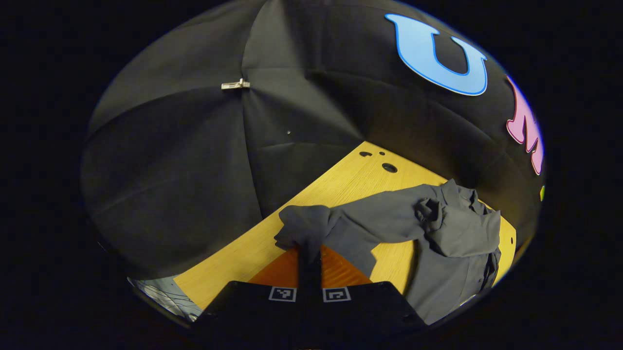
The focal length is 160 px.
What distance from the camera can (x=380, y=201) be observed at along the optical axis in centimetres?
31.5

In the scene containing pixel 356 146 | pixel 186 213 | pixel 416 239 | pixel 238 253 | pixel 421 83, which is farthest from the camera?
pixel 356 146

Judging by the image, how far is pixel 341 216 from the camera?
269 millimetres

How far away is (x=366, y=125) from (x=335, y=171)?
0.273m

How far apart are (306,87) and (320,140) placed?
0.813 feet

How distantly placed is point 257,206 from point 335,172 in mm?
419

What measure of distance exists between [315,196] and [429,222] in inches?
10.27

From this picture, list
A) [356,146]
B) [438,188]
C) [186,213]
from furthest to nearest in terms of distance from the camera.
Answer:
1. [356,146]
2. [186,213]
3. [438,188]

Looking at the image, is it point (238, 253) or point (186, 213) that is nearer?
point (238, 253)

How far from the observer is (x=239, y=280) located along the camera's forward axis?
0.156 meters

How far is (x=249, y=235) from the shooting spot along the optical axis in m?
0.228

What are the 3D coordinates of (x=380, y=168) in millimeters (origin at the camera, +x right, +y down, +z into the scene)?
(217, -34, 450)

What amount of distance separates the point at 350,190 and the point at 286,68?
51.8 centimetres

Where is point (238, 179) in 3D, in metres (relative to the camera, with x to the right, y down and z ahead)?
(-0.278, 0.005, 0.549)

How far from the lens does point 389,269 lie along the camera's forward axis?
7.53 inches

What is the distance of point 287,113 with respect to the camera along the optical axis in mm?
521

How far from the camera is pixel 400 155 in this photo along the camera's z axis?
53.6 cm

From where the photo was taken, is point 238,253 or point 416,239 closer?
point 238,253

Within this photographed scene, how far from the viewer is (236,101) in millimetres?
416

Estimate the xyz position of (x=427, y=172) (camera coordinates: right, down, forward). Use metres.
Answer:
(0.433, -0.024, 0.463)

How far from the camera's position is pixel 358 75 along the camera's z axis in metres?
0.377

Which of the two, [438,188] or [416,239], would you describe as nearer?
[416,239]

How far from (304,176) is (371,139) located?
1.125 feet
